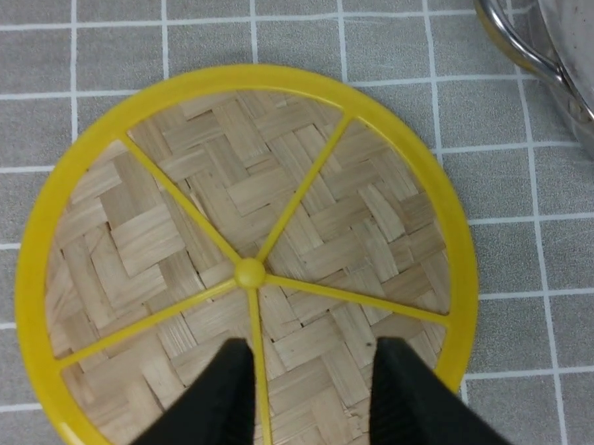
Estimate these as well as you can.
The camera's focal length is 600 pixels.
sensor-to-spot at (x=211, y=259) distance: 26.6 centimeters
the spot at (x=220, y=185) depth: 27.6 centimeters
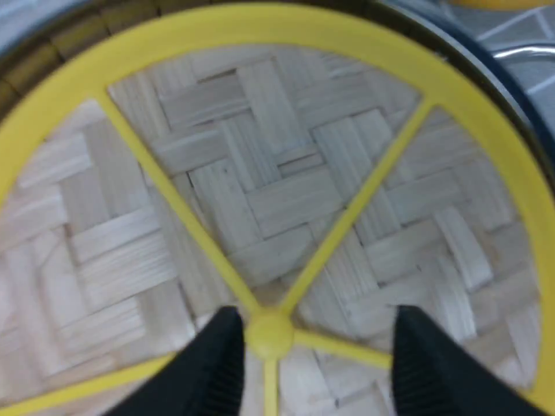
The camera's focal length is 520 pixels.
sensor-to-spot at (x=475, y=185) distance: 17.3 centimeters
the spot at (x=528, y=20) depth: 28.6 centimeters
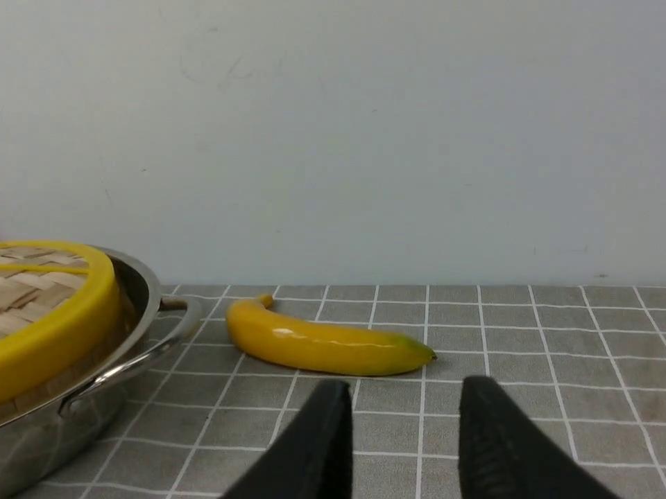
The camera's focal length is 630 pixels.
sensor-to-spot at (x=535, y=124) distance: 52.7 centimeters
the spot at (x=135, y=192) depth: 60.9 centimeters
